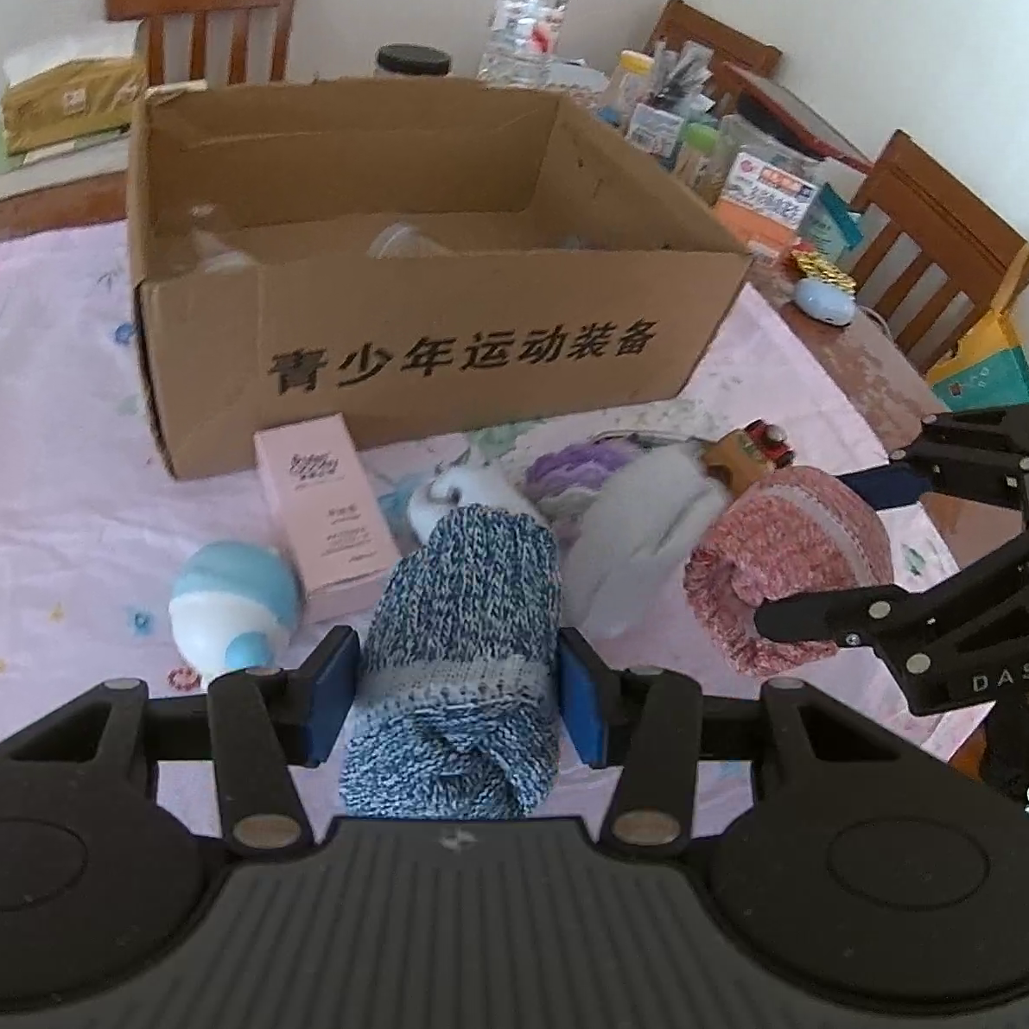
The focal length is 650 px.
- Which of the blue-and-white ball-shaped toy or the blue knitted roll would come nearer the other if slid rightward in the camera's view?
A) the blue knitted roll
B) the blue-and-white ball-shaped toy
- B)
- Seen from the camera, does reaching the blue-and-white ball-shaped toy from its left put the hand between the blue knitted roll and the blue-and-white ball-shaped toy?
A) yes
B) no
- B)
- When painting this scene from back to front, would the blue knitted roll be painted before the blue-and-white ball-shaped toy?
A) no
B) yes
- A)
